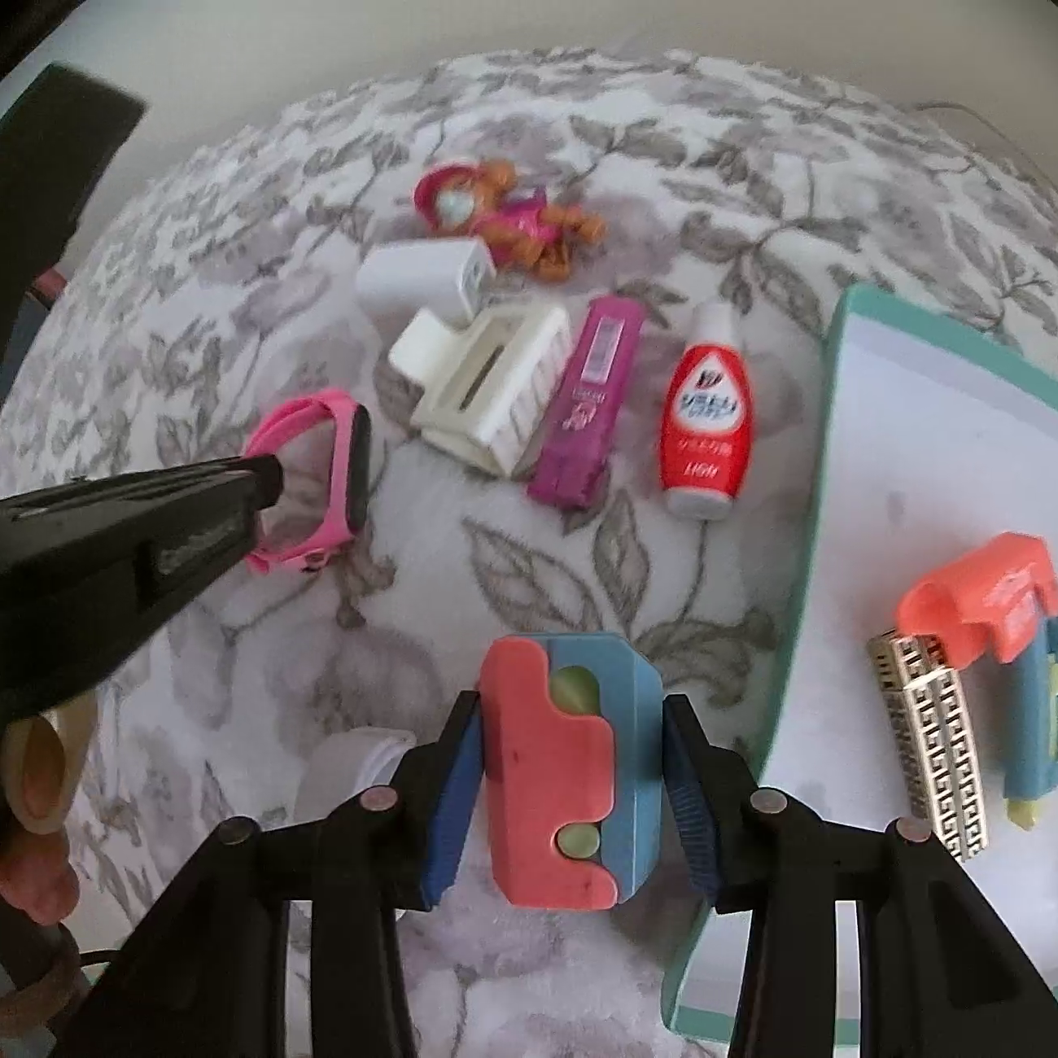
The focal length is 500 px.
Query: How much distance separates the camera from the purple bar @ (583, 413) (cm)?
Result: 15.1 cm.
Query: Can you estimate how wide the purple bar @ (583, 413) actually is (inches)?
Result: 0.8 in.
